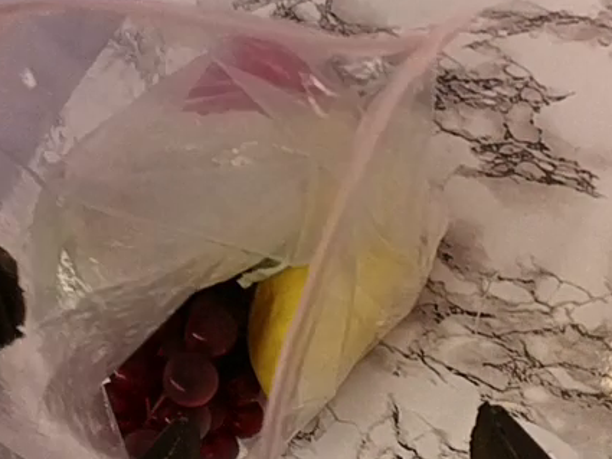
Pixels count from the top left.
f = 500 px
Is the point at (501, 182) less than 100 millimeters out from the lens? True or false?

False

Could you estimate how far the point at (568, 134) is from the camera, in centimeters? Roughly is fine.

21

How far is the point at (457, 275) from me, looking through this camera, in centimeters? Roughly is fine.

22

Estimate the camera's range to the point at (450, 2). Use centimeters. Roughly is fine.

28

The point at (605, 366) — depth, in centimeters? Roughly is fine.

17

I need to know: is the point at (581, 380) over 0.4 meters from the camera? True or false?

False

